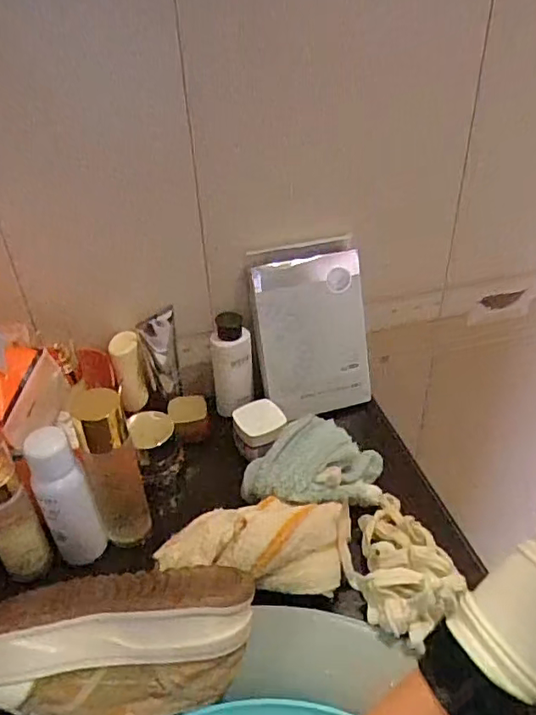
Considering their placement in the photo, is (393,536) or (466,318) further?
(466,318)

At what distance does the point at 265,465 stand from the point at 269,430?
88 millimetres

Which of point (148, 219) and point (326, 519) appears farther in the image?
point (148, 219)

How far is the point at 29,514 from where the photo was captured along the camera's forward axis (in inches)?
18.48

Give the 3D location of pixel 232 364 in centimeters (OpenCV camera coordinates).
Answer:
(-4.0, 0.8, 62.9)

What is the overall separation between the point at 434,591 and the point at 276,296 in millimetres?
331

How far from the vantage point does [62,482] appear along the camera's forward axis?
46.3 cm

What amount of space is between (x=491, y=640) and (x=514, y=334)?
580mm

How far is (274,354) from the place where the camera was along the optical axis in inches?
24.90

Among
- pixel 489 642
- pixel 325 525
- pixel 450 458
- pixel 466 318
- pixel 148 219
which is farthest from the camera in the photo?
pixel 450 458

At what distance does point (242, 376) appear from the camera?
2.107 ft

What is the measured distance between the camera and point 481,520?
1.002 m

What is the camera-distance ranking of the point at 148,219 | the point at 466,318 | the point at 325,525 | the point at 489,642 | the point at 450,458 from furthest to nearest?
the point at 450,458
the point at 466,318
the point at 148,219
the point at 325,525
the point at 489,642

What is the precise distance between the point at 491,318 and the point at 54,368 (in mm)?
566

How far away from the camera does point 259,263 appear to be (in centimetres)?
61.0

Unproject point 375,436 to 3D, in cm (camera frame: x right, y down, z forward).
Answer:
(13.5, 10.0, 70.4)

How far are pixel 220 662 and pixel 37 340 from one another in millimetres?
340

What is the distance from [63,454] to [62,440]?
12 millimetres

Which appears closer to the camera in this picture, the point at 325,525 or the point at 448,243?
the point at 325,525

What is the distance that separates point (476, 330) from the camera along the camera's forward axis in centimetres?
77.3

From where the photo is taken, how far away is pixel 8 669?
1.247ft

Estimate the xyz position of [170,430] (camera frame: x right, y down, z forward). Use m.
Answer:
(-0.104, 0.078, 0.601)

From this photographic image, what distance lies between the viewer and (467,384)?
834 mm
